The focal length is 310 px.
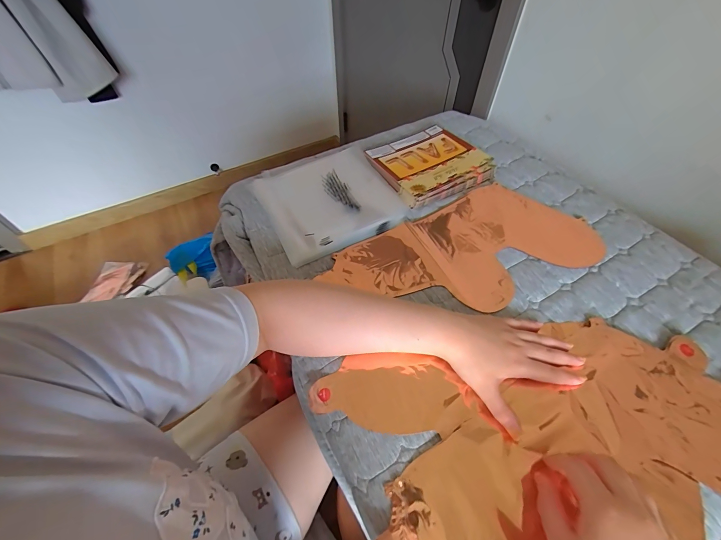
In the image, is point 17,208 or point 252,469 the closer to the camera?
point 252,469

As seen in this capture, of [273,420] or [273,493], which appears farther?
[273,420]

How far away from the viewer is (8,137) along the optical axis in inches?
42.62

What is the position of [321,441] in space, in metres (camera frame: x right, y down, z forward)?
(-0.056, 0.249, 0.452)

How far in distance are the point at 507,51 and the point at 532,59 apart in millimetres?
69

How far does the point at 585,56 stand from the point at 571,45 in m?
0.048

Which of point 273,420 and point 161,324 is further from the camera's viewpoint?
point 273,420

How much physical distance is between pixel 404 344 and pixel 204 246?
44.35 inches

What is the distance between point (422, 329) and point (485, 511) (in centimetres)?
18.2

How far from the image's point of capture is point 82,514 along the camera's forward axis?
185 millimetres

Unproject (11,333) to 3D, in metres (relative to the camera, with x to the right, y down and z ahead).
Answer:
(-0.218, 0.040, 0.195)

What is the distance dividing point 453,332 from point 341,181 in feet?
1.159

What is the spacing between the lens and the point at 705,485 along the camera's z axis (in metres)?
0.311

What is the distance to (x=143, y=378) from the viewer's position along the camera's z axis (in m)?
0.244

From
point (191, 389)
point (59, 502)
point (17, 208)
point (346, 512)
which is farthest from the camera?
point (17, 208)

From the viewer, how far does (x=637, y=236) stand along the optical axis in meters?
0.506

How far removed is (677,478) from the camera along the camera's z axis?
12.31 inches

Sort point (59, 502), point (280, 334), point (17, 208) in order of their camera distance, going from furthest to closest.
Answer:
point (17, 208), point (280, 334), point (59, 502)

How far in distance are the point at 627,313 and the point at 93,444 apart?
23.15 inches

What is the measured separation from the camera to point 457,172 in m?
0.590

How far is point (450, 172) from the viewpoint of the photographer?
23.24 inches

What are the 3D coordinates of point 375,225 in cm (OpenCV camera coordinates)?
(2.5, -7.5, 52.3)

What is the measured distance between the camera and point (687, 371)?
37.5cm
